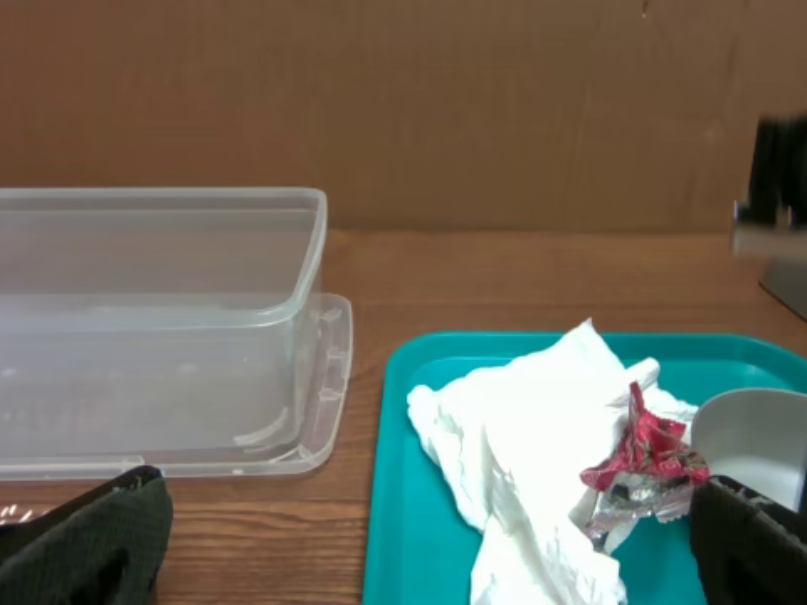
[request] Is the crumpled white napkin at x=516, y=437 less than 50cm away from the gripper tips or not?
[reply] Yes
[request] Tell me whether the jaws would still fall short of the grey bowl at x=752, y=422 once pushed 8cm along their axis.
[reply] Yes
[request] By how much, and which way, is the grey bowl at x=752, y=422 off to the side of the gripper (centimeters)?
[reply] Maybe 17.5cm right.
